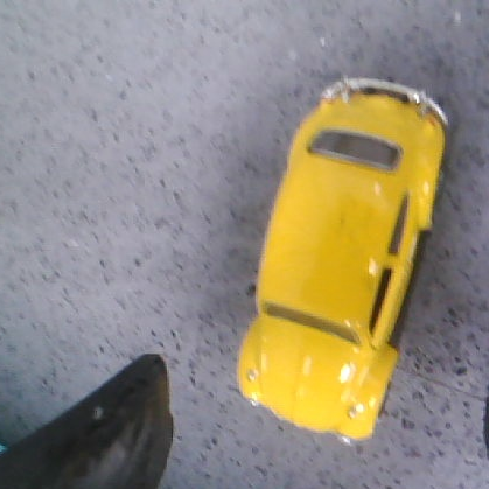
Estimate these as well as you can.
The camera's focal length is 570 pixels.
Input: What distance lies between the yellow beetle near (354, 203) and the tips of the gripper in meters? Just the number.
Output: 0.060
